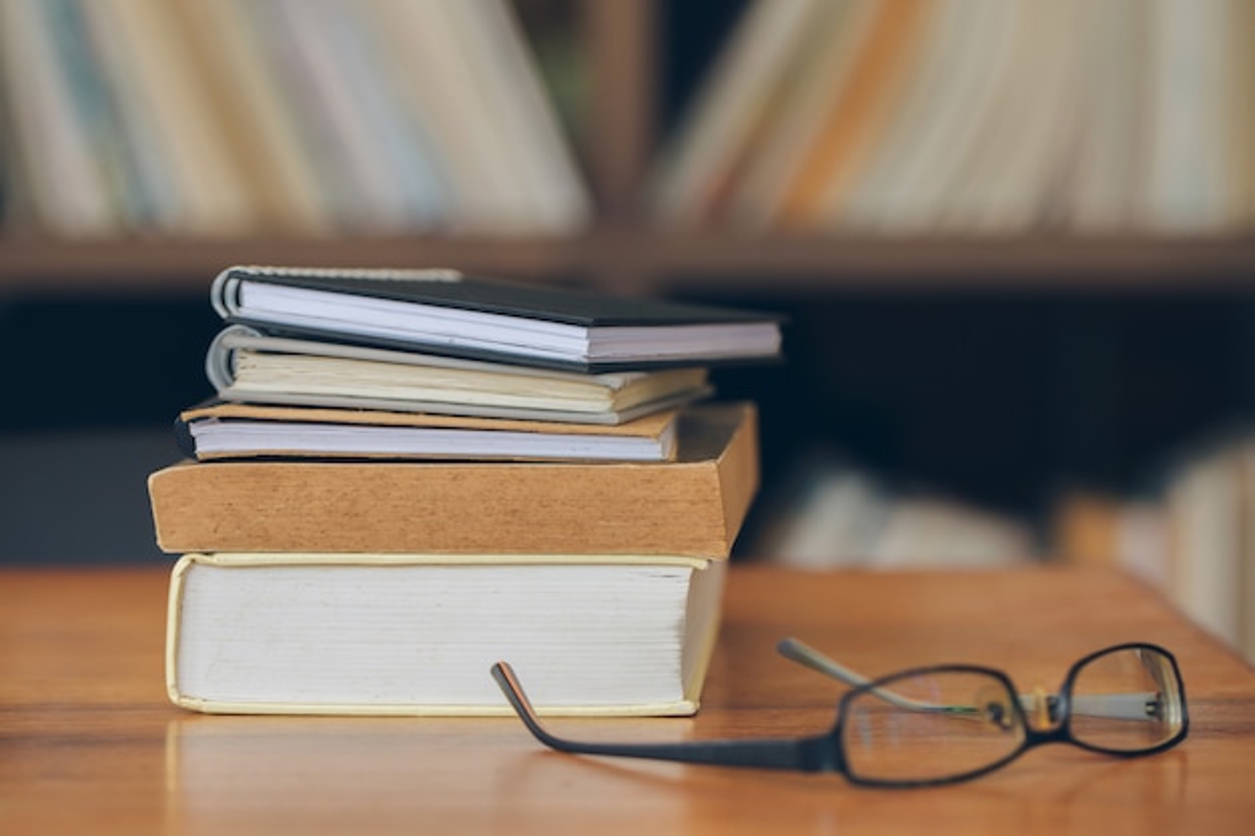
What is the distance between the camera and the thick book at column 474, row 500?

It's roughly 641 mm from the lens.

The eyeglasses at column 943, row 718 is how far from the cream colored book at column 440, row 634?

I'd say 141 mm.

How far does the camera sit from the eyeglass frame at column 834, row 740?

The camera is 594 mm from the eyeglass frame at column 834, row 740.

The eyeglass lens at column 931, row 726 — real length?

48 mm or so.

